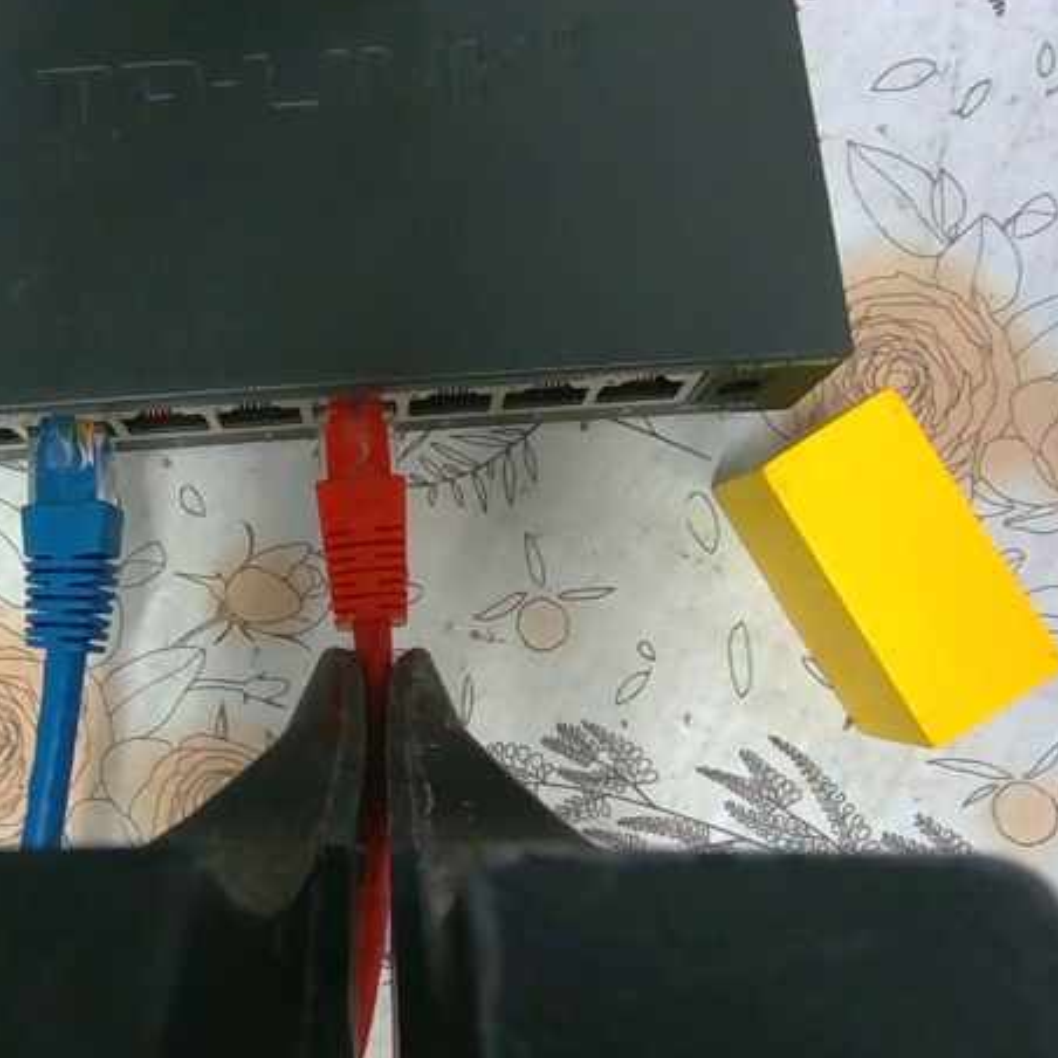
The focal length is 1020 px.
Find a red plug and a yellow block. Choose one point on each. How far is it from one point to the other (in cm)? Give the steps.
Red plug: pixel (363, 490), depth ~ 14.2 cm
Yellow block: pixel (923, 630), depth ~ 15.1 cm
Difference in the image plane ~ 8.6 cm
Depth difference = 15.1 - 14.2 = 0.9 cm
Straight-line distance = sqrt(difference in the image plane**2 + depth difference**2) = sqrt(8.6**2 + 0.9**2) = 8.6 cm
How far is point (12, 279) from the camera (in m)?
0.14
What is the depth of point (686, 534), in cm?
17.7
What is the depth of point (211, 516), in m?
0.18
